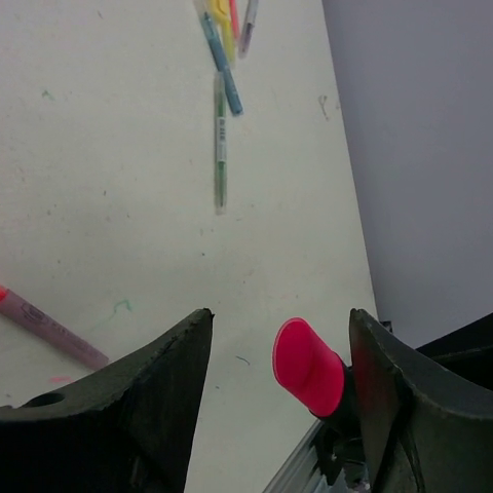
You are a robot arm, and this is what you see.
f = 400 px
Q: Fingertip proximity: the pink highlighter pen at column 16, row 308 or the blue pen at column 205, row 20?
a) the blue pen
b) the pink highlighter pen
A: b
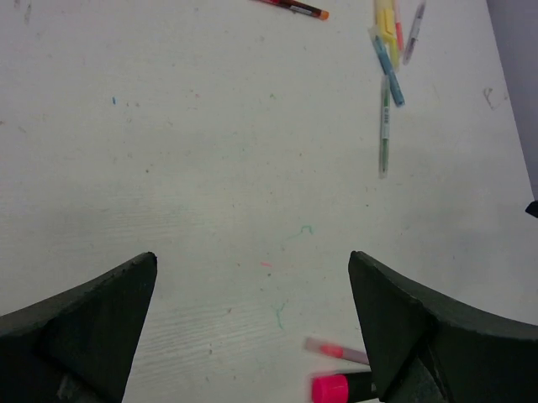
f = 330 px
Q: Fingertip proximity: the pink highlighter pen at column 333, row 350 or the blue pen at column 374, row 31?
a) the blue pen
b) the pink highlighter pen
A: b
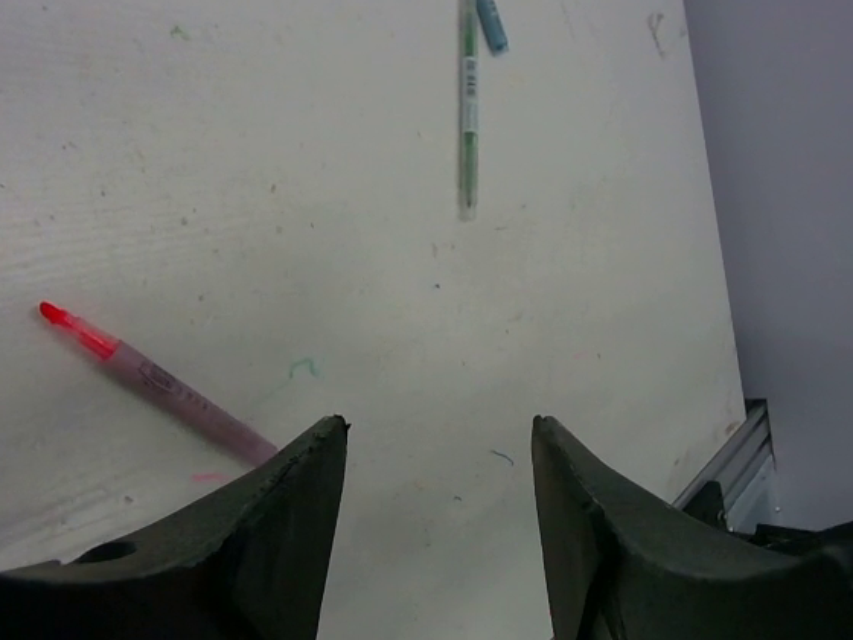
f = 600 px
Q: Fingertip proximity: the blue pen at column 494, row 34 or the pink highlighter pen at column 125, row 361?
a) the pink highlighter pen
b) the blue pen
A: a
